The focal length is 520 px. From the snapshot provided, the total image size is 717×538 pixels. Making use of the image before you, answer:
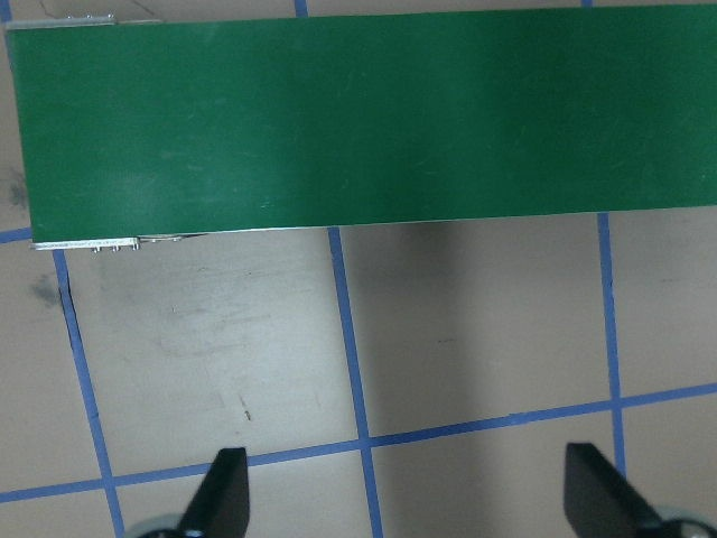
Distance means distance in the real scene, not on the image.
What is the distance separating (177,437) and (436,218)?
314 mm

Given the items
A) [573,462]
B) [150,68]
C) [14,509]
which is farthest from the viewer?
[14,509]

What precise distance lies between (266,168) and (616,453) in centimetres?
42.4

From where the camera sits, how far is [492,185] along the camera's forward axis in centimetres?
39.0

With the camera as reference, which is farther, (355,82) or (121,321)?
(121,321)

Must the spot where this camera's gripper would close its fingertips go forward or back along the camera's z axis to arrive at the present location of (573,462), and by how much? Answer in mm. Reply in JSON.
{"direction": "back", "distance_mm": 21}

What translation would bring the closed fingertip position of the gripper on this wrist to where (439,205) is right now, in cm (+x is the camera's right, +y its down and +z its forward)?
(4.6, -10.5, 22.9)

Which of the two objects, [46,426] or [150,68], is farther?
[46,426]

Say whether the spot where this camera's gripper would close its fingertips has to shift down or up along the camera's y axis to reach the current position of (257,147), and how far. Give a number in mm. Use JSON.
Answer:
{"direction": "up", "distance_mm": 147}

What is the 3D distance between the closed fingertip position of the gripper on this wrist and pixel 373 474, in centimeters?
36.1

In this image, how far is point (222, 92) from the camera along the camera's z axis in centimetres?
37.6

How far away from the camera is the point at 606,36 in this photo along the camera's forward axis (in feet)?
1.257

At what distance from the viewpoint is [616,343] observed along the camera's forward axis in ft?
1.599

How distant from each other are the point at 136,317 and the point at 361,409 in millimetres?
221

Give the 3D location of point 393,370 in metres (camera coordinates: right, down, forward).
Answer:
(0.028, 0.095, 0.482)

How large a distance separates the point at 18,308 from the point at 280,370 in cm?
23.9

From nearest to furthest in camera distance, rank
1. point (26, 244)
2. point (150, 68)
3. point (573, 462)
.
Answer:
point (573, 462), point (150, 68), point (26, 244)

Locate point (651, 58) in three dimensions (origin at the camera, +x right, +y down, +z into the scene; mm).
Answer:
(216, -157, 387)

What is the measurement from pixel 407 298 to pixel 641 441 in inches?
10.65

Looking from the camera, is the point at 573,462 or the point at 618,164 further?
the point at 618,164

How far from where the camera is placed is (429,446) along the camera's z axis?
1.617 feet

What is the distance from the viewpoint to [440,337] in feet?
1.573

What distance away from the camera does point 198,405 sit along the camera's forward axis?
1.569 ft

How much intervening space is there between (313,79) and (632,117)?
0.791 feet

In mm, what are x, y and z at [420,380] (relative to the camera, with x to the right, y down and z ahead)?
(53, 105, 484)

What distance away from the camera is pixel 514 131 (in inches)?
15.24

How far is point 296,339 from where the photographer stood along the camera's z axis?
1.555 feet
